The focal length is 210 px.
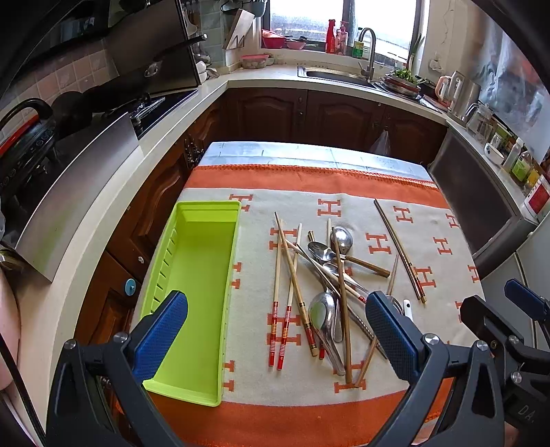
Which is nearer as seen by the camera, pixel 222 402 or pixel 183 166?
pixel 222 402

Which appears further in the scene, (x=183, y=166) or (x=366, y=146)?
(x=366, y=146)

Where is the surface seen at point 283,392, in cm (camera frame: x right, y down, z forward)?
(1.2, 19.9, 21.2)

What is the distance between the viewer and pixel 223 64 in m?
0.780

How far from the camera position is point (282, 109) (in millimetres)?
823

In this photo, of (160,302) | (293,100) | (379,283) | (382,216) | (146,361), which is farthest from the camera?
(293,100)

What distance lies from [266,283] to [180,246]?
0.159 meters

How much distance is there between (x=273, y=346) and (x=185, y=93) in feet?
2.701

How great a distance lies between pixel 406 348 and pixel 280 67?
52.21 inches

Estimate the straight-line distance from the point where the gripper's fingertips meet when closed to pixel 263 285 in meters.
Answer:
0.178

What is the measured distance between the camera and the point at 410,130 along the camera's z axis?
790mm

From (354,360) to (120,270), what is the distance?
1.403 ft

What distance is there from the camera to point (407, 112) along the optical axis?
0.722m

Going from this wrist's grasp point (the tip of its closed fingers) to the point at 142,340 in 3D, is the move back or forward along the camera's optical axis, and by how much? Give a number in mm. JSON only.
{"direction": "back", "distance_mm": 64}

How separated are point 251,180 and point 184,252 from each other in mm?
209

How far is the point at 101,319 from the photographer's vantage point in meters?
0.264

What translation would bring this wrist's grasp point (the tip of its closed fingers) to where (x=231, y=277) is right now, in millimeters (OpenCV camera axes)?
(-59, 27, 153)

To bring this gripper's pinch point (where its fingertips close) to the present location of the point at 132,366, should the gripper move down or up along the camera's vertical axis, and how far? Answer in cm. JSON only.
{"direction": "down", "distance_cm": 1.6}

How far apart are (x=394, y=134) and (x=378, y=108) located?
160 millimetres

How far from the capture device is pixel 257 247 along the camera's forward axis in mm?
343

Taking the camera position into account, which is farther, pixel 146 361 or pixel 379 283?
pixel 379 283

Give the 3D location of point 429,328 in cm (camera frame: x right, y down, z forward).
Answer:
(25.4, 15.6, 25.0)

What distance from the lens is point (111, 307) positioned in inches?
11.78

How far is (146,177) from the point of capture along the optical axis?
363 millimetres

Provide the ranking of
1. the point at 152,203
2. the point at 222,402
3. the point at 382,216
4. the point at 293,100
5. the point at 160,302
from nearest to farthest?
1. the point at 222,402
2. the point at 160,302
3. the point at 382,216
4. the point at 152,203
5. the point at 293,100

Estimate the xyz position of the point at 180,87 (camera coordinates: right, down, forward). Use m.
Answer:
(-0.394, -0.618, 0.671)

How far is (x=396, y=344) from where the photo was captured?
2.83 inches
